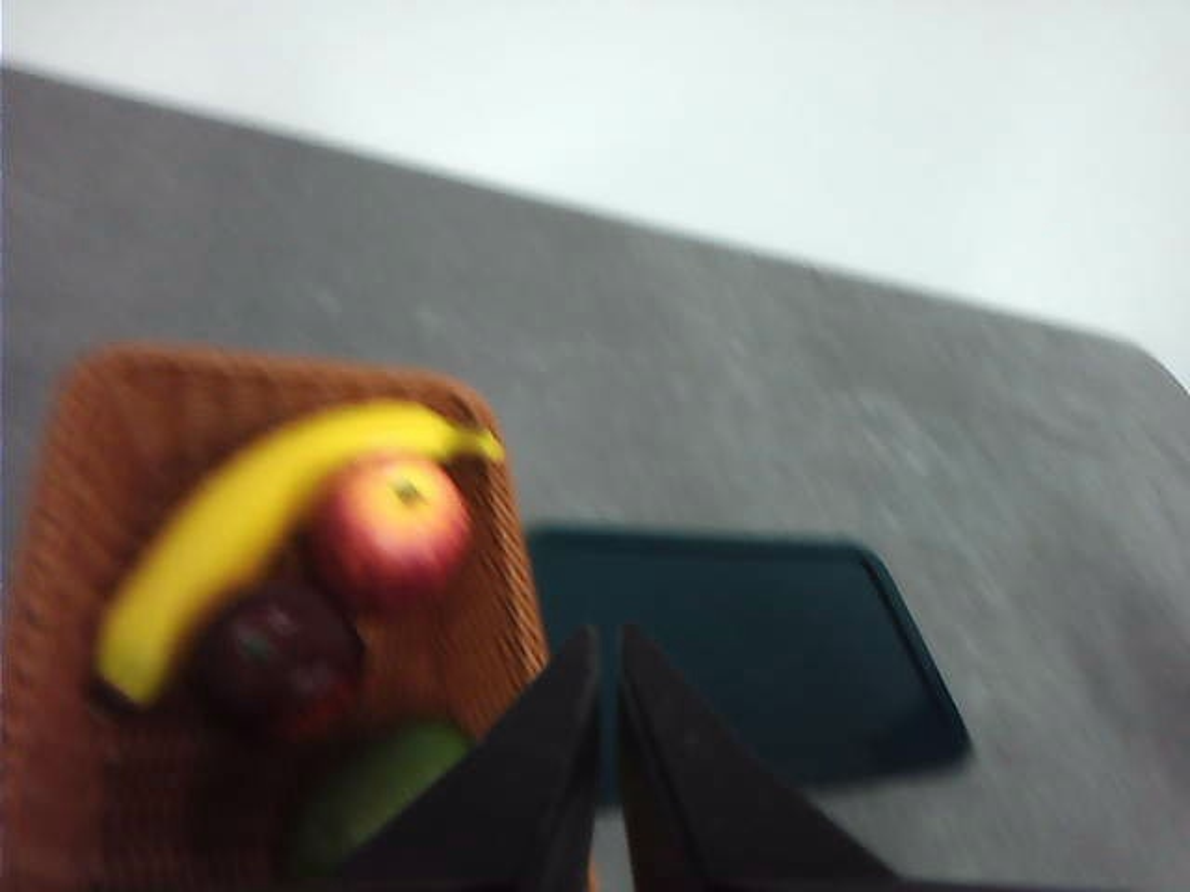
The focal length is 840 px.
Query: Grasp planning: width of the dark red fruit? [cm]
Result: 5.9 cm
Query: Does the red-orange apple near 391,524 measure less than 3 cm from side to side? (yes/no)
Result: no
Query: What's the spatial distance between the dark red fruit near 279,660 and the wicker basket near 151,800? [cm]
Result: 7.4 cm
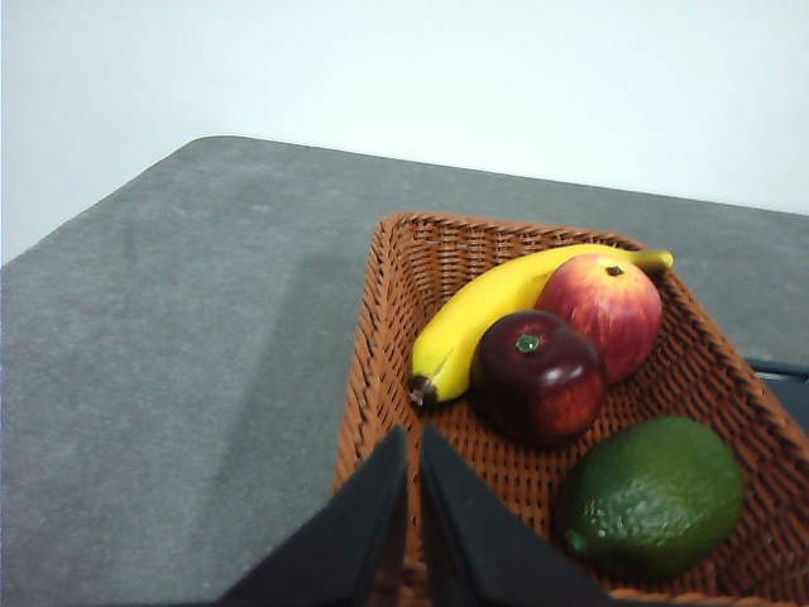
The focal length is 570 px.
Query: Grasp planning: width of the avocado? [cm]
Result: 7.5 cm
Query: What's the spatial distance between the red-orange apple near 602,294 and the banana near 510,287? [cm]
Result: 5.6 cm
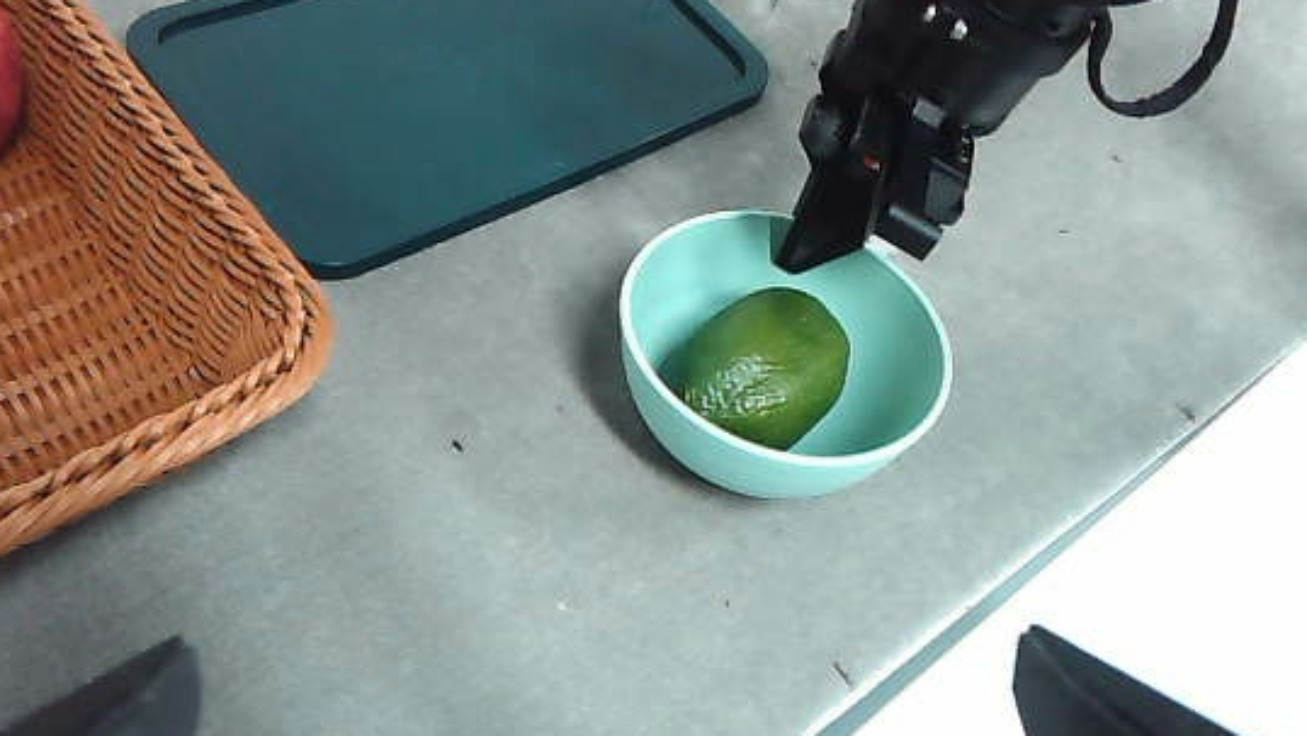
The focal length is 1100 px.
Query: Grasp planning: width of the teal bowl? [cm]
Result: 11.9 cm
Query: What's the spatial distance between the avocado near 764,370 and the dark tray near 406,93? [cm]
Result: 22.3 cm
